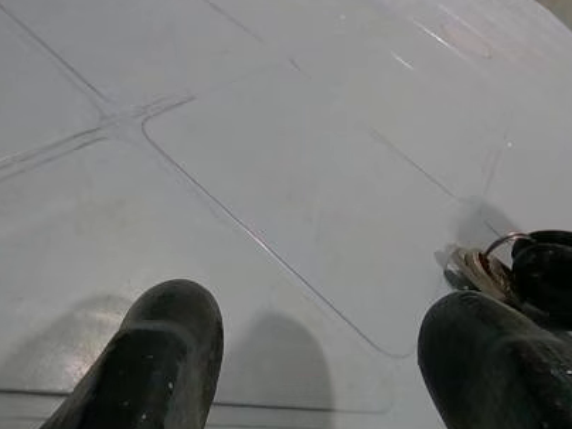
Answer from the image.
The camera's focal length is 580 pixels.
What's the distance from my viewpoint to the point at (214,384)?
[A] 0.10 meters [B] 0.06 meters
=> [A]
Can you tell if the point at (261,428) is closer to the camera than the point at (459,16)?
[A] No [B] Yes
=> [B]
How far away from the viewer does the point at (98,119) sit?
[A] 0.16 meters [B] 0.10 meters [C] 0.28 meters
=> [A]
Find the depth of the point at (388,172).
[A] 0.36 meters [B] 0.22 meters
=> [B]
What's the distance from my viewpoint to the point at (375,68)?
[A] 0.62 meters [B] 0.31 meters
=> [B]
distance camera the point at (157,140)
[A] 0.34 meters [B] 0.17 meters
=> [B]
